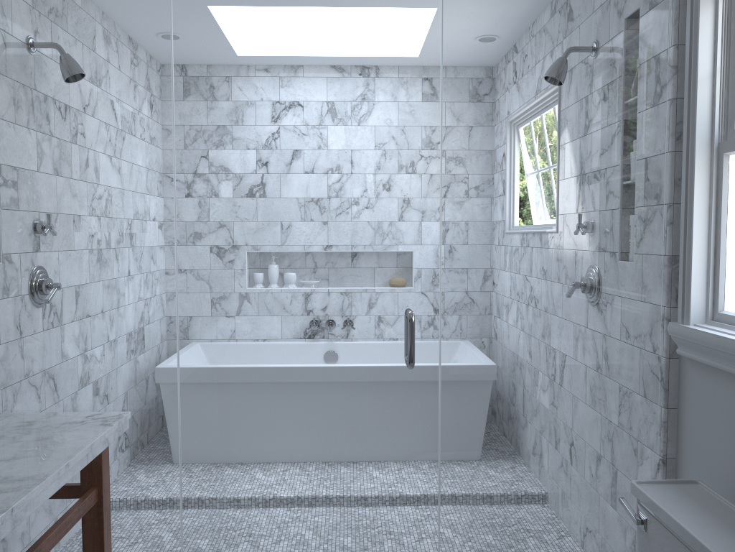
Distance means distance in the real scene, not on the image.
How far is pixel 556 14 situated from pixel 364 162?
7.76 ft

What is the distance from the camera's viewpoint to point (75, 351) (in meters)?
4.79

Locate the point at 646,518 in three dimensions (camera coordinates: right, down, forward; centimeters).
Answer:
(73, 64, 167)

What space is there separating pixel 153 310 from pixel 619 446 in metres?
4.05

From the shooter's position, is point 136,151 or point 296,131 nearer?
point 136,151

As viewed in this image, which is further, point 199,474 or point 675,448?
point 199,474

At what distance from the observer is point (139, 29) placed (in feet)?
21.0

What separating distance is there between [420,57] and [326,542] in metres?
5.01

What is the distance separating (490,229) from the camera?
651cm

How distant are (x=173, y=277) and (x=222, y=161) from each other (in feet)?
4.32

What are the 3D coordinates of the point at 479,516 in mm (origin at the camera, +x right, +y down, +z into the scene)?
(791, 1701, 4509)

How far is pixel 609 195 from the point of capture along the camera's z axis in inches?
204

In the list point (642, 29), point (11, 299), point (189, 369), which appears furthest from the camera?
point (642, 29)

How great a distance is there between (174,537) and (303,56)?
4.85m

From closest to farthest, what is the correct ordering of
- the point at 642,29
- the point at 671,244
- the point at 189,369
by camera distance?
the point at 671,244, the point at 189,369, the point at 642,29

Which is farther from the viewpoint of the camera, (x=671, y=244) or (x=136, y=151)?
(x=136, y=151)

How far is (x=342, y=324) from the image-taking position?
596 cm

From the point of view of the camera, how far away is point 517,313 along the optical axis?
5718 mm

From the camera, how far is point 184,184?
6.47 meters

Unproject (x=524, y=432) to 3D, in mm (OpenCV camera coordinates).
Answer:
(1298, 1292, 5269)

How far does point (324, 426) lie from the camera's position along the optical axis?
495cm

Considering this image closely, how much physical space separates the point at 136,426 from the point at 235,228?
2.10 m

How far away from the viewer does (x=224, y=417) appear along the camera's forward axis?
16.4 ft
